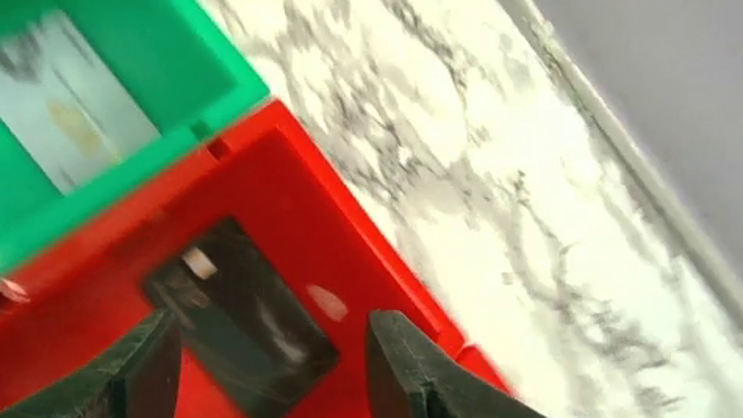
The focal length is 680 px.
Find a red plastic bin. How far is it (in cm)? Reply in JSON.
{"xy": [341, 243], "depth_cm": 25.8}
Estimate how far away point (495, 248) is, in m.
0.376
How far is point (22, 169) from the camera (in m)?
0.273
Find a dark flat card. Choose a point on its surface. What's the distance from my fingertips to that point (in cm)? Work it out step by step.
Where the fingertips would meet: pixel (274, 323), depth: about 14.9 cm
Dark flat card: pixel (240, 324), depth: about 29.4 cm
Ahead = object depth - fingertip depth = 29.4 - 14.9 = 14.5 cm
Right of the fingertips: about -2.1 cm
Down from the fingertips: about 1.9 cm
Distance = sqrt(ahead^2 + right^2 + down^2) = sqrt(14.5^2 + (-2.1)^2 + 1.9^2) = 14.8 cm
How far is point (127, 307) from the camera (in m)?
0.275
